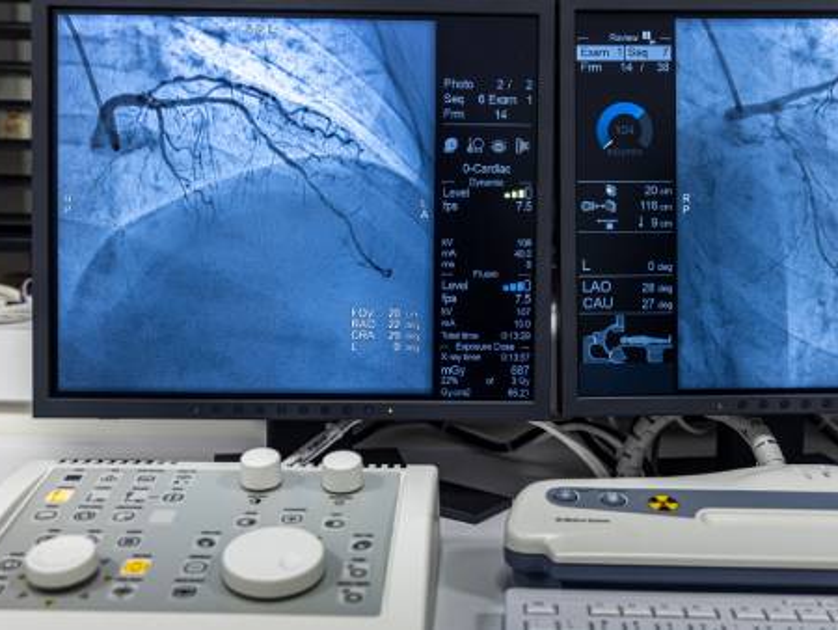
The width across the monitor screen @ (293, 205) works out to 38 cm.
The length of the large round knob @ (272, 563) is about 6 cm.
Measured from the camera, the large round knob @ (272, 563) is 83 cm away.
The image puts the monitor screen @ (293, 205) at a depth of 103 cm.
